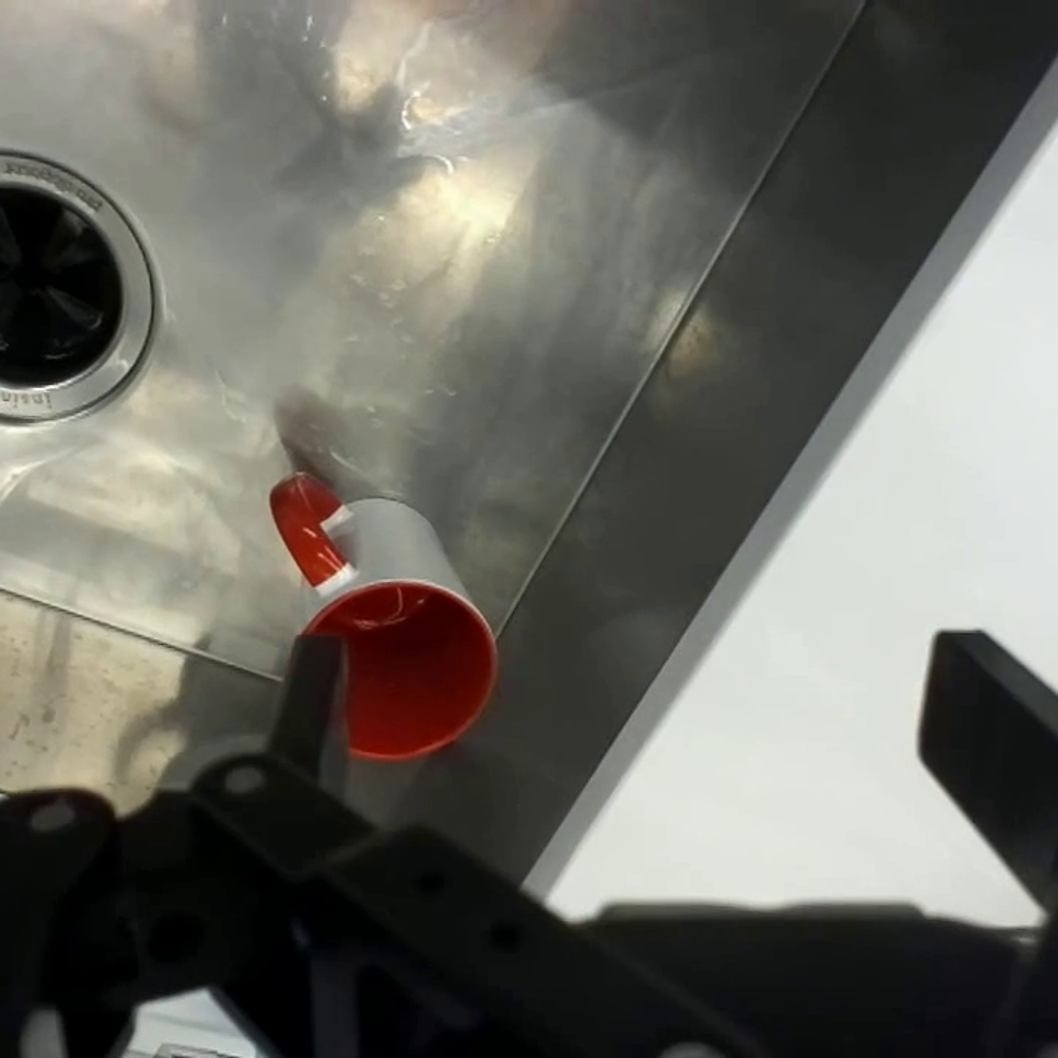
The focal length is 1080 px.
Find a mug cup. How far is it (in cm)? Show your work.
Location: (435, 681)
Endpoints: (345, 504), (443, 745)
Apparent span = √((443 − 345)² + (745 − 504)²) = 260 px
Real span ≈ 12.0 cm
Depth = focal length × real span ÷ apparent span = 1080 × 12.0 ÷ 260 = 49.8 cm
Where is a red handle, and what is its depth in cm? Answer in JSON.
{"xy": [304, 504], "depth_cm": 45.3}
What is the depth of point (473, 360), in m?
0.515
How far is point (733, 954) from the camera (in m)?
0.093
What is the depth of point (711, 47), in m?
0.472
